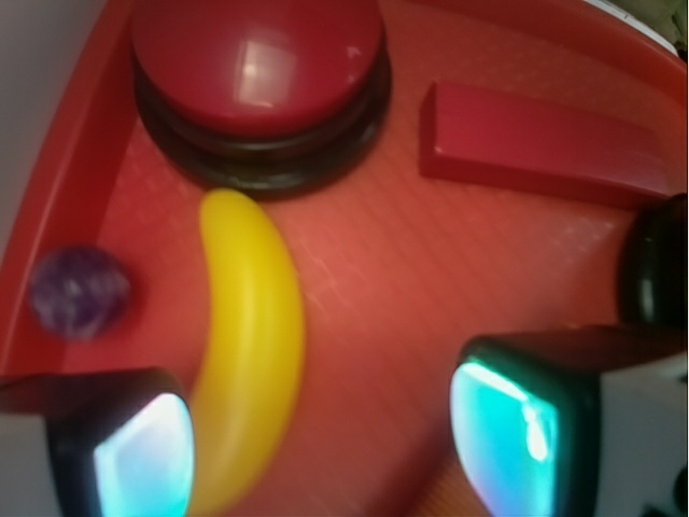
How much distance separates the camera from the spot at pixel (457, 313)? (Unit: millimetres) Looks like 126 mm.
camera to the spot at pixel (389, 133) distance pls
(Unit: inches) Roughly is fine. Its depth is about 5 in.
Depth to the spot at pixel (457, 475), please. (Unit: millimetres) About 107 mm from the camera.
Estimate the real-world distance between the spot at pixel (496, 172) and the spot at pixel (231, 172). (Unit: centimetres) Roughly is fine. Around 9 cm, point to point.
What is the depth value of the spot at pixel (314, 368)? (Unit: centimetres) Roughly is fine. 12 cm from the camera.
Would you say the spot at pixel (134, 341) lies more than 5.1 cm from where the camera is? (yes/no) Yes.
